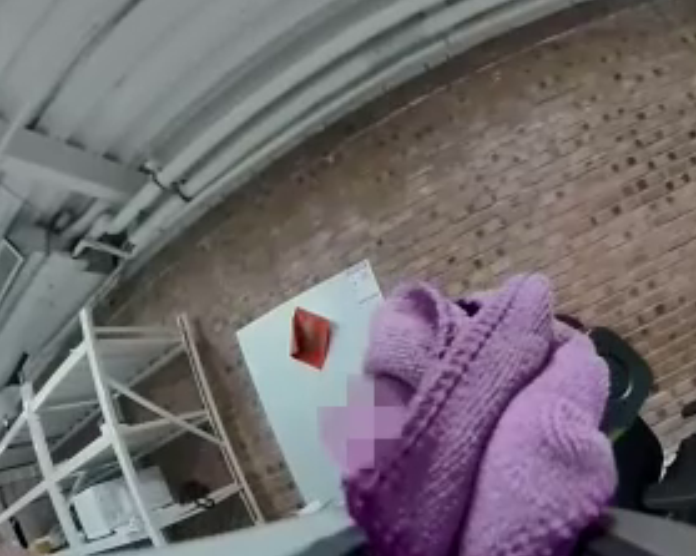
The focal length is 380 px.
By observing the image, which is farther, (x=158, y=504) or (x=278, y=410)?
(x=158, y=504)

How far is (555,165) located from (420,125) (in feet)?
2.202

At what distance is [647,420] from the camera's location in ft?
3.649

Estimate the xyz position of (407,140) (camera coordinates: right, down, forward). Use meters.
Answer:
(0.261, -0.663, 1.776)

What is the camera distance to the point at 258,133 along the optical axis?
72.96 inches

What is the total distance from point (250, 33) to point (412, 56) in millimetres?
782

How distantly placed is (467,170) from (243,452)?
1850 mm

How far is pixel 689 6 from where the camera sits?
3.904 ft

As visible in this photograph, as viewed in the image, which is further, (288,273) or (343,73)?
(288,273)

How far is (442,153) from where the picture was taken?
5.522 ft

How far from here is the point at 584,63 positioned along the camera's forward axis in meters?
1.419

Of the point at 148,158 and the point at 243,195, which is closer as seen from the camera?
the point at 148,158

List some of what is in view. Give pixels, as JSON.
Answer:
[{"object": "cloth", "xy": [482, 464]}]

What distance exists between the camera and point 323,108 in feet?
5.982

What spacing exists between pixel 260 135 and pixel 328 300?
110.4 centimetres

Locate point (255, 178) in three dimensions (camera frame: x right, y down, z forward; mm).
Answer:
(-522, -550, 2173)

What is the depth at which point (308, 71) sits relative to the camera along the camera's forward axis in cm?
159.4

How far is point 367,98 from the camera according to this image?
1907mm
